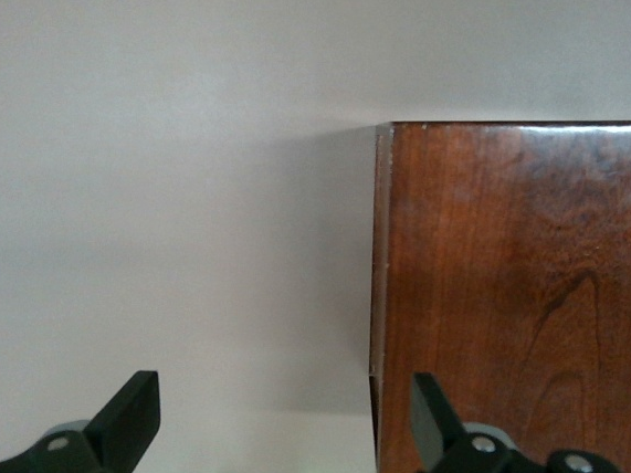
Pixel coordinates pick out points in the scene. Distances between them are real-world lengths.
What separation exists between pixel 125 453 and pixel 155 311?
0.521 meters

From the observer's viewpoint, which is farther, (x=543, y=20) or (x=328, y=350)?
(x=328, y=350)

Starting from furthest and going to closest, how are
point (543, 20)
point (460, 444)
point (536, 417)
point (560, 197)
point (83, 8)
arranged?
point (83, 8) > point (543, 20) > point (536, 417) > point (560, 197) > point (460, 444)

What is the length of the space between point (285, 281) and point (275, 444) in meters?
0.264

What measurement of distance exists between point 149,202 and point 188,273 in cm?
11.0

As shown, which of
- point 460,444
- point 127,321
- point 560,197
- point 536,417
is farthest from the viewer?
point 127,321

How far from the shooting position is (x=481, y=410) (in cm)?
37.3

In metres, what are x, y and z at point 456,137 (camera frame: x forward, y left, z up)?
(0.322, -0.106, 0.075)

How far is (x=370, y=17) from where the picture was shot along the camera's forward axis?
0.500 meters

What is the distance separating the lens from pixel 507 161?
1.060 ft

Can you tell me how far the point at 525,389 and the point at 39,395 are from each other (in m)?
0.691

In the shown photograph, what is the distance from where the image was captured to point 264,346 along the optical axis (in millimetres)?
611

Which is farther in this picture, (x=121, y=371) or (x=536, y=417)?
(x=121, y=371)

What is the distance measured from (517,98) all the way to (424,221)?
275 mm

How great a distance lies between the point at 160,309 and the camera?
0.612 m

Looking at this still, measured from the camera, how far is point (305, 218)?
56.3cm

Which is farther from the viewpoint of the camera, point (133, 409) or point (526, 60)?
point (526, 60)

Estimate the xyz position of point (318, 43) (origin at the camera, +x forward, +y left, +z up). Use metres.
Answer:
(0.511, -0.004, 0.232)

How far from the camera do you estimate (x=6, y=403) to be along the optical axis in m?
0.673

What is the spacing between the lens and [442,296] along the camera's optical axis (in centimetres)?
35.2

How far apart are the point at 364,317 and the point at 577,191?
0.329 m

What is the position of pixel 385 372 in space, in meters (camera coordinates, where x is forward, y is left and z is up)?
(0.372, -0.060, -0.118)

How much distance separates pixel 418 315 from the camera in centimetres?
35.7
